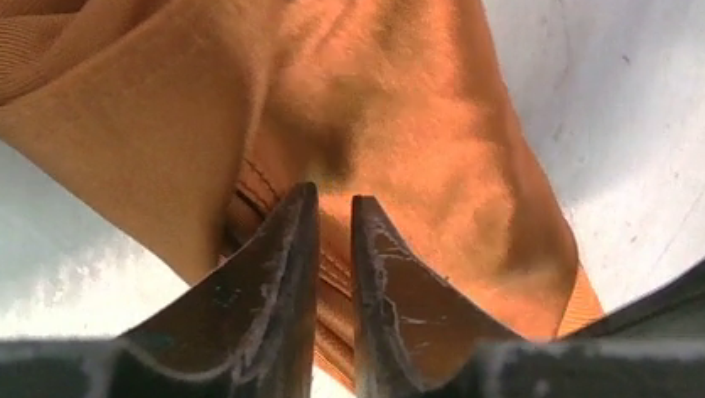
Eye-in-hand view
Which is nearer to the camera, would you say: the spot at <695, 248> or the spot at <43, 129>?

spot at <43, 129>

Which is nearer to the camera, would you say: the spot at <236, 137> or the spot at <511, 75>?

spot at <236, 137>

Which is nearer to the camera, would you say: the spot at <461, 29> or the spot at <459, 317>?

spot at <459, 317>

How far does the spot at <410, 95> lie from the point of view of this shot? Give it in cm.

15.7

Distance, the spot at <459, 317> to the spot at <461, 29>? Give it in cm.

8.5

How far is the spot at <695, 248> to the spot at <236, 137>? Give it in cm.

29.2

